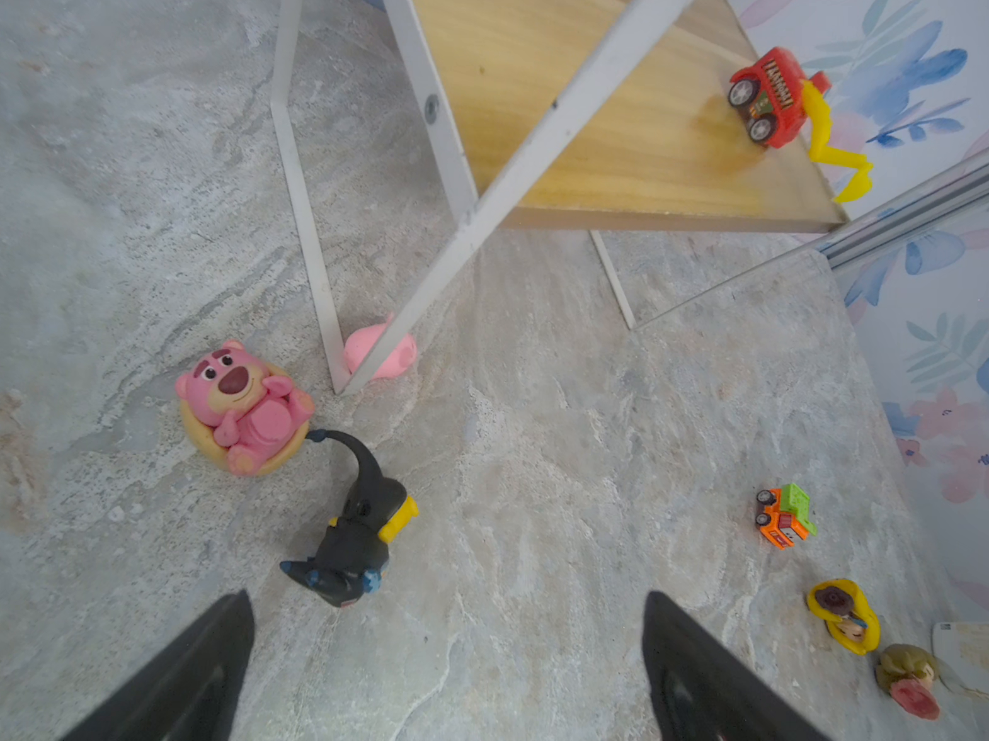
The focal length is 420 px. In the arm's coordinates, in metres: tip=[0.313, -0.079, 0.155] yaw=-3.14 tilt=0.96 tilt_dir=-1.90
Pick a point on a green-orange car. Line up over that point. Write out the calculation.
Green-orange car: at (785, 515)
Spot straight below the gripper: (334, 597)
Offset right in the image ~ 0.397 m
Offset up in the image ~ 0.050 m
Image right, in the arm's axes = (cos(yaw), sin(yaw)) = (cos(-3.14), sin(-3.14)) = (-1.000, -0.002)
Image up, in the arm's axes = (-sin(yaw), cos(yaw)) = (0.002, -1.000)
Move = offset right * image right + offset up * image up = 0.397 * (-1.000, -0.002) + 0.050 * (0.002, -1.000) = (-0.397, -0.051) m
Goal = tip + move = (0.313, -0.079) + (-0.397, -0.051) = (-0.084, -0.130) m
Length of the move = sqrt((-0.397)**2 + (-0.051)**2) = 0.400 m
Lined up to begin with (within 0.02 m)? 0.400 >= 0.02, so no
